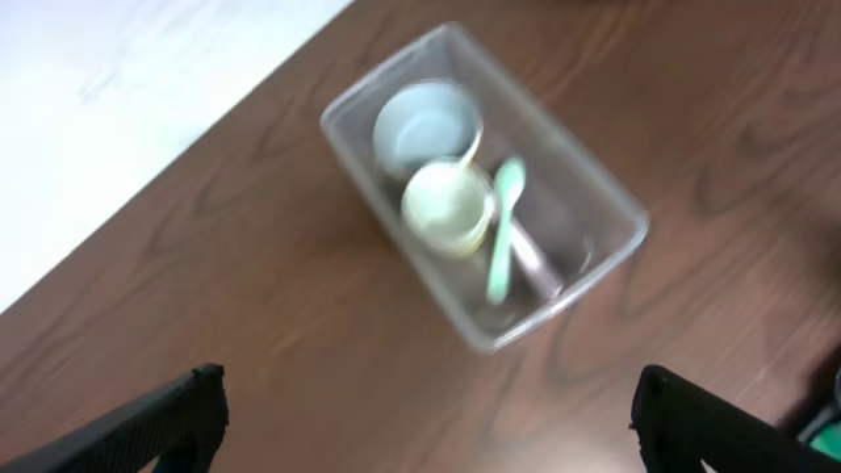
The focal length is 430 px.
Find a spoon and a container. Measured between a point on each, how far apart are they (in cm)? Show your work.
Spoon: pixel (509, 181), depth ≈ 49.4 cm
Container: pixel (582, 218), depth ≈ 47.8 cm
Gap in the image plane ≈ 9.1 cm
Depth gap = 49.4 − 47.8 = 1.6 cm
Distance = √(gap in the image plane² + depth gap²) = √(9.1² + 1.6²) = 9.2 cm
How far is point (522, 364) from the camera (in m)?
0.45
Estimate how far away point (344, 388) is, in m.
0.48
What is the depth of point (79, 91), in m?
0.48
